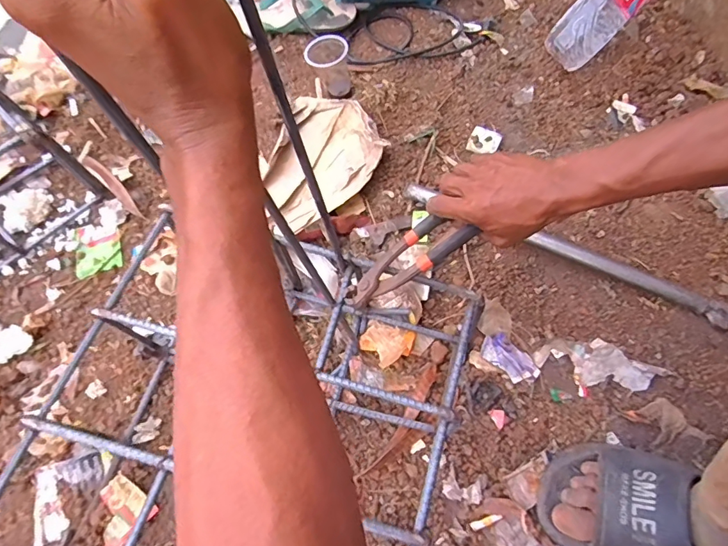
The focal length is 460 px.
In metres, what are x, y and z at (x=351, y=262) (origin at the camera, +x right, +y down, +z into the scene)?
(-0.012, -0.013, 0.514)

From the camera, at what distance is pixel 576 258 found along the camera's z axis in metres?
0.63

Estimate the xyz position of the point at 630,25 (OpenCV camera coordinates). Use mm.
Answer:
(493, -458, 782)

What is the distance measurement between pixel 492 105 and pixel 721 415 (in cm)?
57.5

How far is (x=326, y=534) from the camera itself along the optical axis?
0.20 metres

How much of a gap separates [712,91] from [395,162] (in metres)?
0.55

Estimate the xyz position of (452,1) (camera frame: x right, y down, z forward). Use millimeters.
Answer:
(177, -541, 876)

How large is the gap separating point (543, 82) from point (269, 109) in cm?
48.7

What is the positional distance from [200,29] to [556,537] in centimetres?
56.9

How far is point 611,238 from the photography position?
63.4cm

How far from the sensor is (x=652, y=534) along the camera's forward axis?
1.449ft

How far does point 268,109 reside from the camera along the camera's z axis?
81.5cm

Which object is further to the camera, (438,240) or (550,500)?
(438,240)

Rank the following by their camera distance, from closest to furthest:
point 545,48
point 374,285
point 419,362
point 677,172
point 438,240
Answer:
1. point 677,172
2. point 374,285
3. point 419,362
4. point 438,240
5. point 545,48

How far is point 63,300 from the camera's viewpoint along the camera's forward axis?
70.9cm

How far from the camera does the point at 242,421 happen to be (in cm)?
19.4

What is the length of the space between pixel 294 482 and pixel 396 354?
1.363 feet

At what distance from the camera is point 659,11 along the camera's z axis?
77.6 cm

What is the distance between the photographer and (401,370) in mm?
614

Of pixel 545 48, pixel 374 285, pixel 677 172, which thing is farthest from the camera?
pixel 545 48

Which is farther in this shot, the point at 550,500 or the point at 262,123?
the point at 262,123

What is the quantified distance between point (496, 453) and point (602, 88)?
0.64 m
